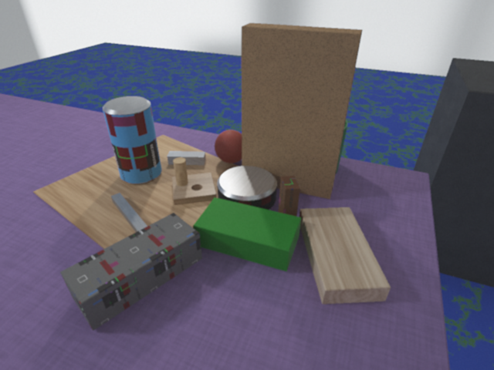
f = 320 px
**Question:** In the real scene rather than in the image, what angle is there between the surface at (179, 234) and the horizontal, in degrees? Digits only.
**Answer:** 0

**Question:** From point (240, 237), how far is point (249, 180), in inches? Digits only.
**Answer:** 4

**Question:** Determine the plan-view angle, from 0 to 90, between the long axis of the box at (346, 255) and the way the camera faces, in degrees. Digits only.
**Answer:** 3

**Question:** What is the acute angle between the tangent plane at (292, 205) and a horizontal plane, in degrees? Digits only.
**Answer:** 90

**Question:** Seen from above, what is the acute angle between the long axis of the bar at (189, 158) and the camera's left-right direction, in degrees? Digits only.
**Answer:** 2

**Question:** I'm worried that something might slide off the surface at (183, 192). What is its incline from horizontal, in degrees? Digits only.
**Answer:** 0

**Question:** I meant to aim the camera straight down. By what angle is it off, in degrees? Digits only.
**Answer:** 55

